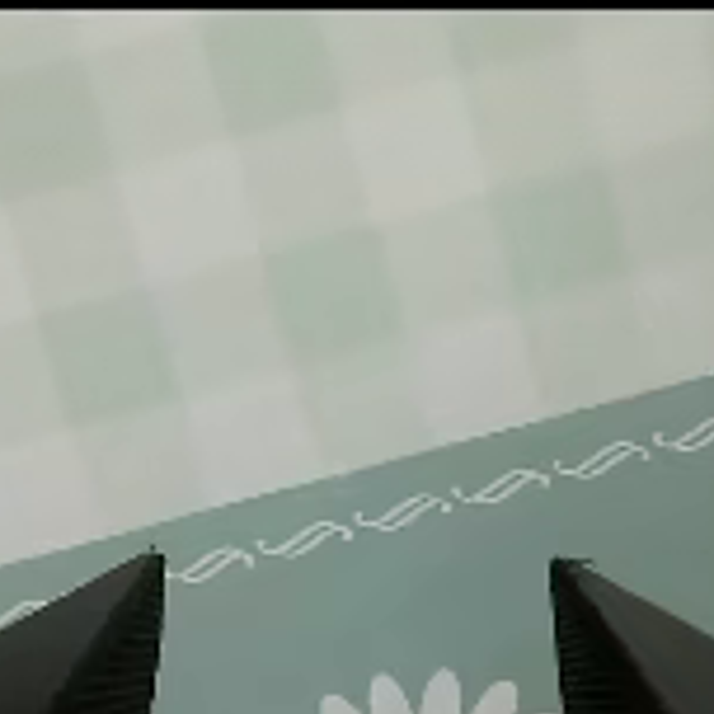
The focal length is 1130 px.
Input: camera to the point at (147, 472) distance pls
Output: 379 mm
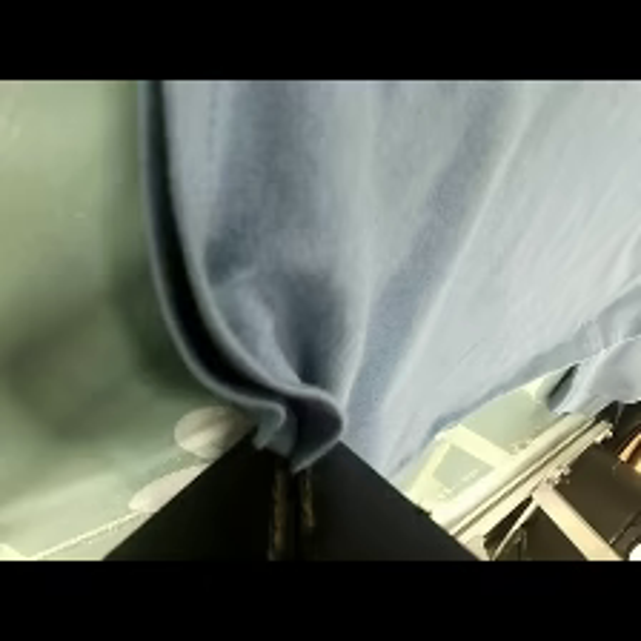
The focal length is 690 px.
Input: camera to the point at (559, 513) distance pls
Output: 723 mm
